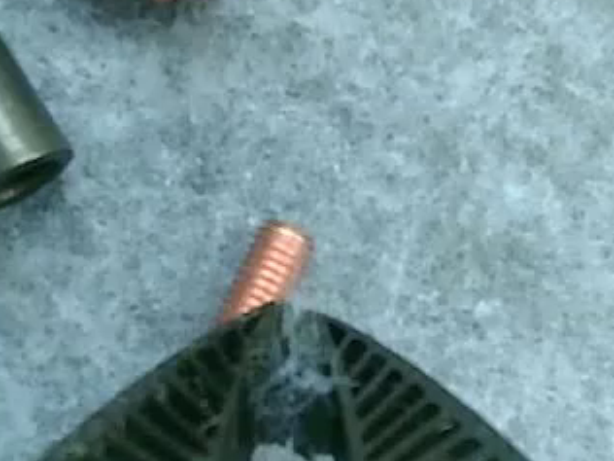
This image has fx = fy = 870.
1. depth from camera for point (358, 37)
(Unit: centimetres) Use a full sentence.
The z-distance from the camera to point (358, 37) is 13.9 cm.
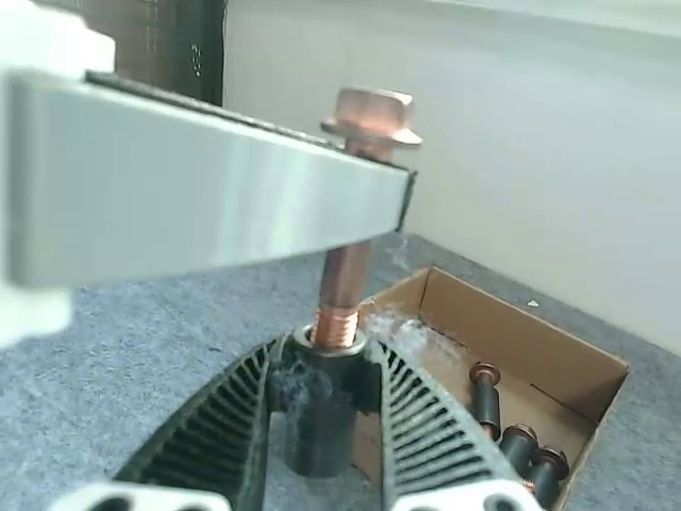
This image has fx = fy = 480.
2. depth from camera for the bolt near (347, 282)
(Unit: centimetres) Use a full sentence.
The z-distance from the camera to the bolt near (347, 282) is 10.8 cm.
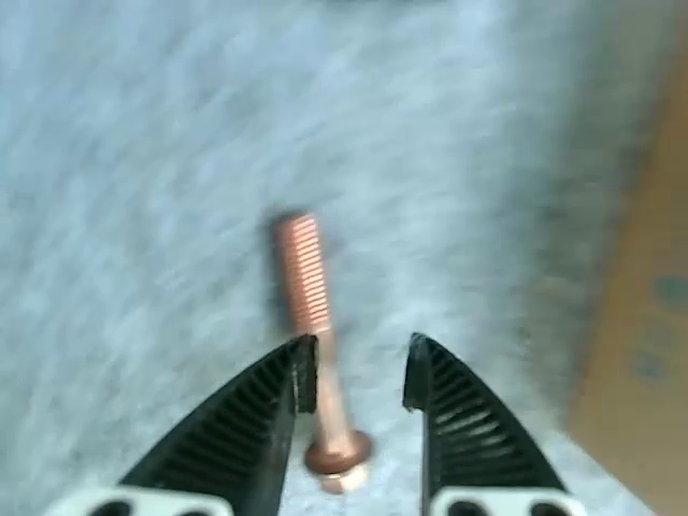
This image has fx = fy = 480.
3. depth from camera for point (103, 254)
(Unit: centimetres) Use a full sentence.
The z-distance from the camera to point (103, 254) is 11.5 cm.
